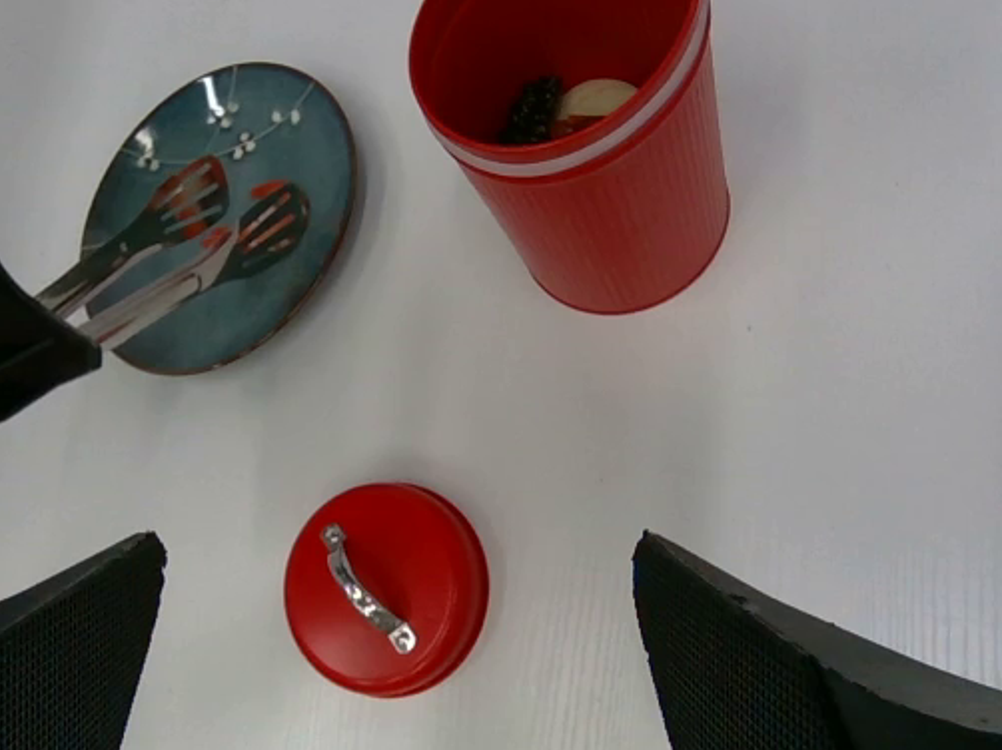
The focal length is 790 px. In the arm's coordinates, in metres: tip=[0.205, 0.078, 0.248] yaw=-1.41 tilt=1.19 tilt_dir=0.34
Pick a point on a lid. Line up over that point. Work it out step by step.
Lid: pixel (386, 569)
Going straight down, the gripper lands at: (608, 612)
Offset right in the picture ~ -0.103 m
Offset up in the picture ~ 0.022 m
Picture right, in the arm's axes = (cos(yaw), sin(yaw)) = (cos(-1.41), sin(-1.41)) = (0.160, -0.987)
Picture up, in the arm's axes = (-sin(yaw), cos(yaw)) = (0.987, 0.160)
Move = offset right * picture right + offset up * picture up = -0.103 * (0.160, -0.987) + 0.022 * (0.987, 0.160) = (0.005, 0.105) m
Goal = tip + move = (0.205, 0.078) + (0.005, 0.105) = (0.210, 0.183) m
Distance to move = sqrt(0.005**2 + 0.105**2) = 0.105 m
Already lined up (within 0.02 m)? 0.105 >= 0.02, so no
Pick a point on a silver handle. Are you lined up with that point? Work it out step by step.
Silver handle: pixel (382, 619)
Going straight down, the gripper lands at: (608, 612)
Offset right in the picture ~ -0.101 m
Offset up in the picture ~ -0.003 m
Picture right, in the arm's axes = (cos(yaw), sin(yaw)) = (cos(-1.41), sin(-1.41)) = (0.160, -0.987)
Picture up, in the arm's axes = (-sin(yaw), cos(yaw)) = (0.987, 0.160)
Move = offset right * picture right + offset up * picture up = -0.101 * (0.160, -0.987) + (-0.003) * (0.987, 0.160) = (-0.019, 0.099) m
Goal = tip + move = (0.205, 0.078) + (-0.019, 0.099) = (0.186, 0.177) m
Distance to move = sqrt((-0.019)**2 + 0.099**2) = 0.101 m
Lined up (within 0.02 m)? 0.101 >= 0.02, so no
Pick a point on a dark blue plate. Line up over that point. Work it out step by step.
Dark blue plate: pixel (276, 130)
Going straight down, the gripper lands at: (608, 612)
Offset right in the picture ~ -0.185 m
Offset up in the picture ~ 0.304 m
Picture right, in the arm's axes = (cos(yaw), sin(yaw)) = (cos(-1.41), sin(-1.41)) = (0.160, -0.987)
Picture up, in the arm's axes = (-sin(yaw), cos(yaw)) = (0.987, 0.160)
Move = offset right * picture right + offset up * picture up = -0.185 * (0.160, -0.987) + 0.304 * (0.987, 0.160) = (0.270, 0.231) m
Goal = tip + move = (0.205, 0.078) + (0.270, 0.231) = (0.475, 0.309) m
Distance to move = sqrt(0.270**2 + 0.231**2) = 0.355 m
Already lined up (within 0.02 m)? 0.355 >= 0.02, so no
